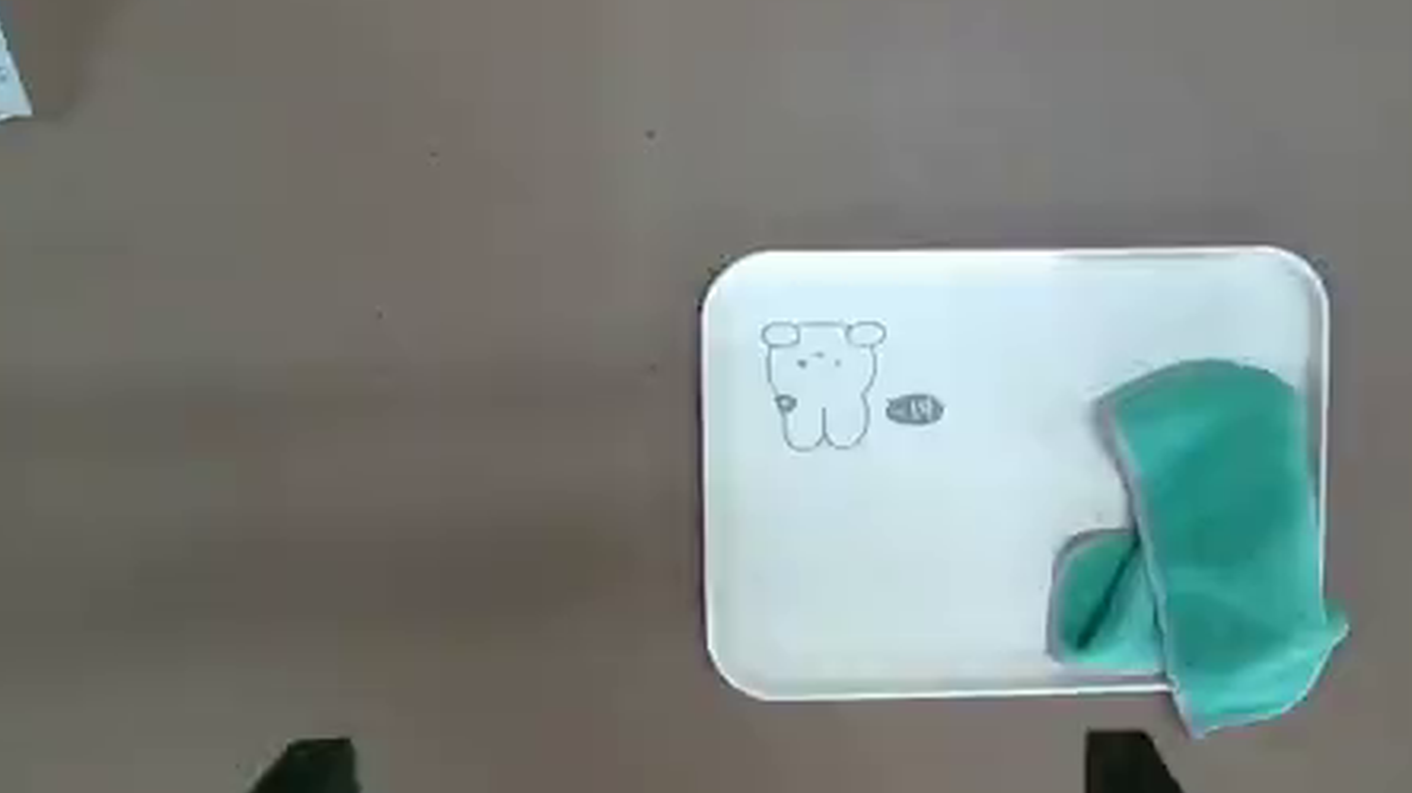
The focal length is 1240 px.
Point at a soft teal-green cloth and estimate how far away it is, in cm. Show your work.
Position in the image: (1203, 593)
Opposite edges: (1149, 376), (1217, 726)
Span in the image = sqrt((1217 - 1149)^2 + (726 - 376)^2) = 357 px
Real span ≈ 17.4 cm
Depth = focal length * real span / span in the image = 1240 * 17.4 / 357 = 60.4 cm
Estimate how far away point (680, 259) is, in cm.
59.8
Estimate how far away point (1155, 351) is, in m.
0.610
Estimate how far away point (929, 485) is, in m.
0.610
